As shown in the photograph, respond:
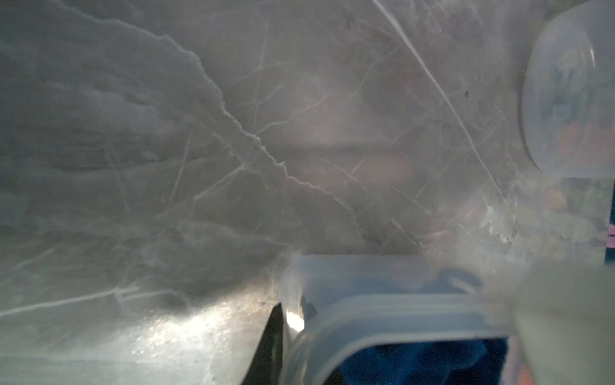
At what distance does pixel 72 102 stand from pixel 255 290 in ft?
0.360

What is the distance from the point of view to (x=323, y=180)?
0.126 meters

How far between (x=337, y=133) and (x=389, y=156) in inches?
1.68

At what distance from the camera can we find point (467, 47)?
16.1cm

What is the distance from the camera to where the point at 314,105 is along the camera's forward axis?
119mm

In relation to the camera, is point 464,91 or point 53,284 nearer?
point 53,284

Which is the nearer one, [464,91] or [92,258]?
[92,258]

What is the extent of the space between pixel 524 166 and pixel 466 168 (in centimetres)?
8.8

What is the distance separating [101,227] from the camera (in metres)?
0.089

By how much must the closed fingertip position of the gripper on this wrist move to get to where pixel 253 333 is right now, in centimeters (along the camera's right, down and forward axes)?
(-2.5, 2.2, 2.4)

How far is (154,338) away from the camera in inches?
3.96

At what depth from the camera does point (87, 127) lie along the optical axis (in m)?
0.085

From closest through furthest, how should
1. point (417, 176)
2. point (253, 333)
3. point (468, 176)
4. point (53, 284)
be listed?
point (53, 284) → point (253, 333) → point (417, 176) → point (468, 176)

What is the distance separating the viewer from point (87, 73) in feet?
0.273

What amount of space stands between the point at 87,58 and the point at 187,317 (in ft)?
0.366

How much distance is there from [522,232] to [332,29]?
0.261 meters

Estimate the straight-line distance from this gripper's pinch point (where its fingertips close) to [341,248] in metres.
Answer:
0.052

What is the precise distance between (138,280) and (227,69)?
99 millimetres

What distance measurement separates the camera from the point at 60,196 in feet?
0.274

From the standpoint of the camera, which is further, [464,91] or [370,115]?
[464,91]

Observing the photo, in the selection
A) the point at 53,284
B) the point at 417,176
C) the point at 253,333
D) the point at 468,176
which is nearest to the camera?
the point at 53,284

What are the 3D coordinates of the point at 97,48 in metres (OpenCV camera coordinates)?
(-0.078, -0.053, 0.083)

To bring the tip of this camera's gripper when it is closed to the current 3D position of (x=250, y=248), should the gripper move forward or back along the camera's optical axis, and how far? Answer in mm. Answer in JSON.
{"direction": "forward", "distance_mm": 19}

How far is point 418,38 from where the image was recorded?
0.468ft

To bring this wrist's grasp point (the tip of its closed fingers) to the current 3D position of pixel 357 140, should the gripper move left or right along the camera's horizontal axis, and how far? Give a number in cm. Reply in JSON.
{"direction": "right", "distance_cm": 3.7}

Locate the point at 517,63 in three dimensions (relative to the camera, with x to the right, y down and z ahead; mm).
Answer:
(192, -106, 187)

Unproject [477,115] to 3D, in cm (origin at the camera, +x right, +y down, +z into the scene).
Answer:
(14.6, -5.9, 17.3)
